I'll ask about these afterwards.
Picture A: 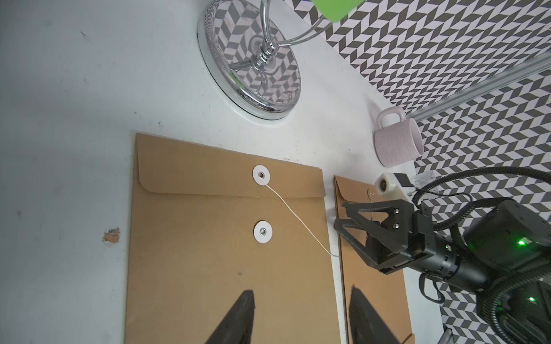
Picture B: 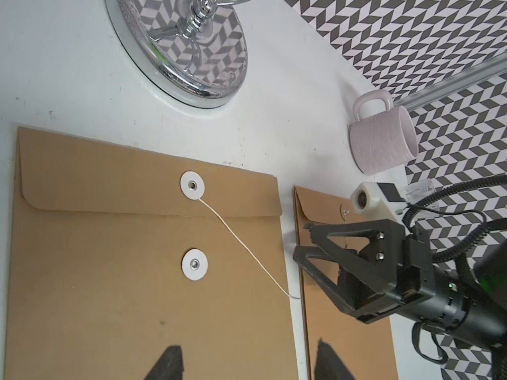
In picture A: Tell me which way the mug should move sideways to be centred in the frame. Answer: left
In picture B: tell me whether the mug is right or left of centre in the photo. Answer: right
